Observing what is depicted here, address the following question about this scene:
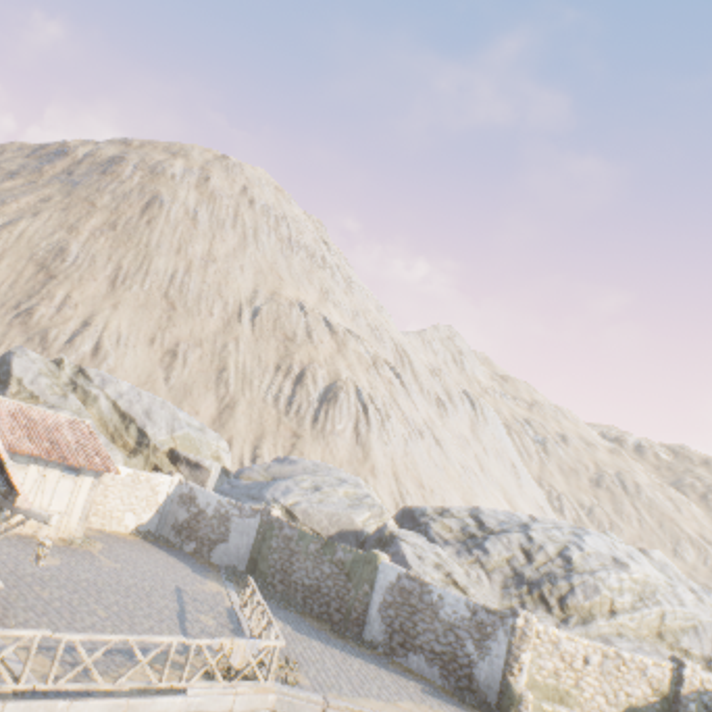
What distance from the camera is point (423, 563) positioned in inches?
1187

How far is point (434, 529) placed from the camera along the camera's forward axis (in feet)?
116

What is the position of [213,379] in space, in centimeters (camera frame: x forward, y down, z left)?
(6220, 207, 1368)

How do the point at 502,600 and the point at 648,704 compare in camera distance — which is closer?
the point at 648,704

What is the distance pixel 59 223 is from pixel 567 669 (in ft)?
225

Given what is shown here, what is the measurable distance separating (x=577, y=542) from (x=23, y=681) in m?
29.2

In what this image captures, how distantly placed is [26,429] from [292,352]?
4604cm

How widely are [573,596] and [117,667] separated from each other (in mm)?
21243

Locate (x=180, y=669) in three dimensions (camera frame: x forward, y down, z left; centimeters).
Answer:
(1766, 785, 460)

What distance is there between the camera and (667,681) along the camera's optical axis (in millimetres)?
25530

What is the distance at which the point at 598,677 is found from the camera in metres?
24.8

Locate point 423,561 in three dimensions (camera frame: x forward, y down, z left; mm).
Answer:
(30225, 8459, -2597)

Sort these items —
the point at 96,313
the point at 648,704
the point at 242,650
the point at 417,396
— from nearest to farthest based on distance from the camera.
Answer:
the point at 242,650, the point at 648,704, the point at 96,313, the point at 417,396

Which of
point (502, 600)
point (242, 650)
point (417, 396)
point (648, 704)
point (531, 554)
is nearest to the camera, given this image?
point (242, 650)

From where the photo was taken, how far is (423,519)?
36.3 metres

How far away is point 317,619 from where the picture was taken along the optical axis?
2848 centimetres

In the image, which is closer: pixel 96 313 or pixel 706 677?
pixel 706 677

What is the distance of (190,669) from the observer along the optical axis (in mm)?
17924

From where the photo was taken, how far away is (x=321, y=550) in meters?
29.6

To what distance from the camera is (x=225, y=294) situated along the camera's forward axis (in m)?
75.4

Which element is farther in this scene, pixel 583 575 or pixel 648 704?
pixel 583 575

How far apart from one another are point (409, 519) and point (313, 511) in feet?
19.6

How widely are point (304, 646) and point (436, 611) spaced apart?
16.5 feet
